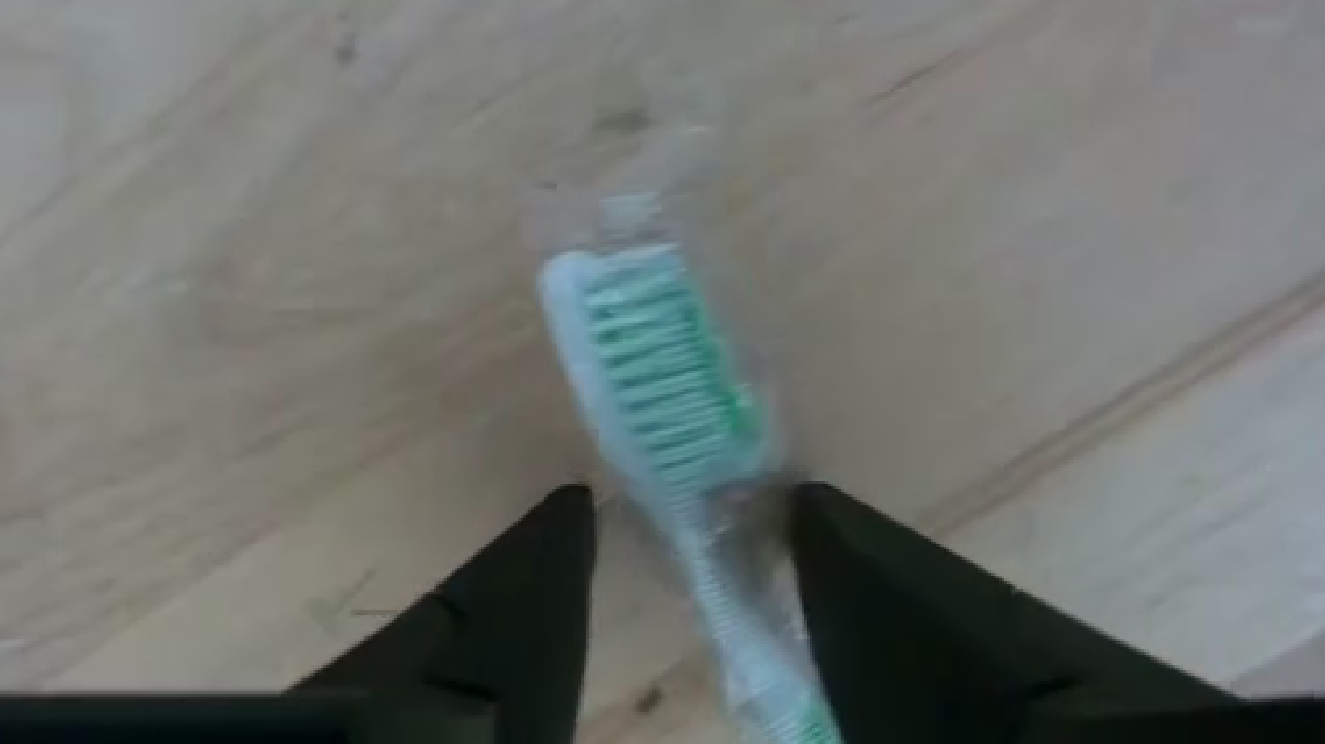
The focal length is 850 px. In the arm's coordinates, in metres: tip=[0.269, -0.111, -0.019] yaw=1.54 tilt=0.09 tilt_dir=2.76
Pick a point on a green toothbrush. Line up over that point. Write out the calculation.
Green toothbrush: pixel (663, 382)
Where the gripper would land: (684, 511)
Offset right in the image ≈ -0.004 m
Offset up in the image ≈ 0.020 m
Image right, in the arm's axes = (cos(yaw), sin(yaw)) = (cos(1.54), sin(1.54)) = (0.031, 1.000)
Image up, in the arm's axes = (-sin(yaw), cos(yaw)) = (-1.000, 0.031)
Move = offset right * image right + offset up * image up = -0.004 * (0.031, 1.000) + 0.020 * (-1.000, 0.031) = (-0.020, -0.003) m
New position = tip + move = (0.269, -0.111) + (-0.020, -0.003) = (0.249, -0.114) m
Length of the move = sqrt((-0.020)^2 + (-0.003)^2) = 0.02022 m
Already lined up (within 0.02 m)? 0.02022 >= 0.02, so no
